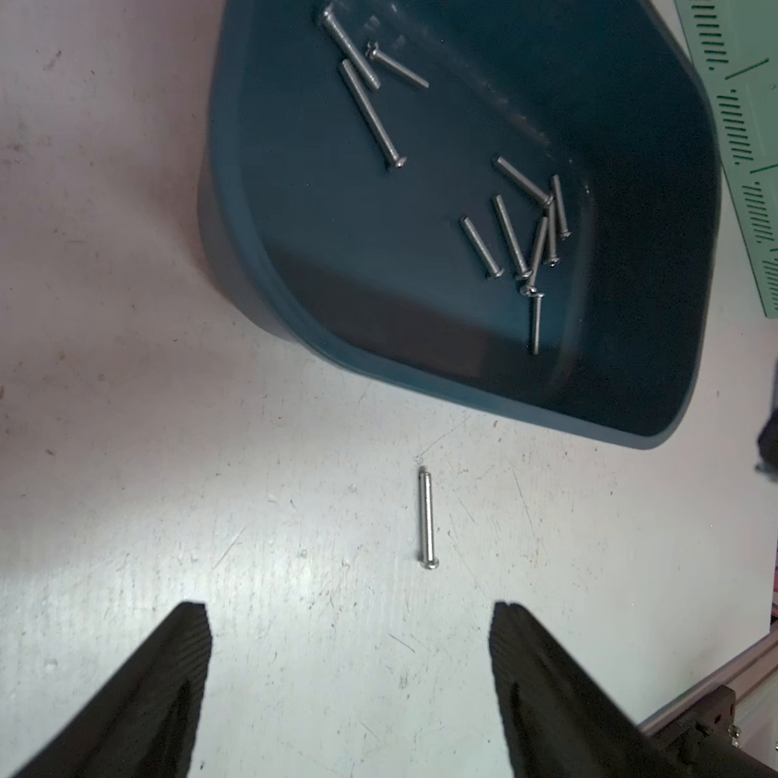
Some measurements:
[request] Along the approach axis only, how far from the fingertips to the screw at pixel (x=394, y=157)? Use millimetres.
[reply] The screw at pixel (x=394, y=157) is 141 millimetres ahead.
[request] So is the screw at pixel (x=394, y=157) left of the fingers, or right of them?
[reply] From what I can see, right.
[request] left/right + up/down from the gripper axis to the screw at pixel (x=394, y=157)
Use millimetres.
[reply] Shift 21 millimetres to the right and 84 millimetres up.
